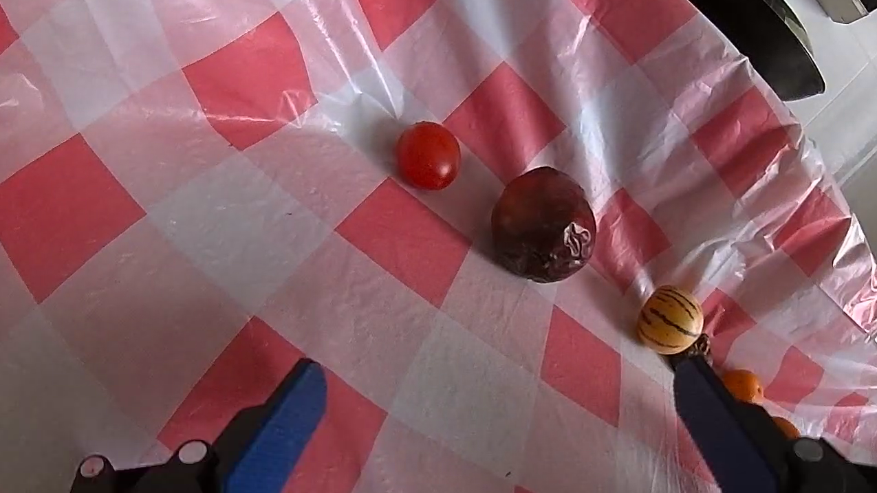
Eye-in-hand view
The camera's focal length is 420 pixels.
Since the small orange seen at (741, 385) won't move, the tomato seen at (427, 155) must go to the right in the image to meet it.
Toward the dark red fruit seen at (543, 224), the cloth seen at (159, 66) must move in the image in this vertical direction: down.
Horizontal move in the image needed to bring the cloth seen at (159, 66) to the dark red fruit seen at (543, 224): right.
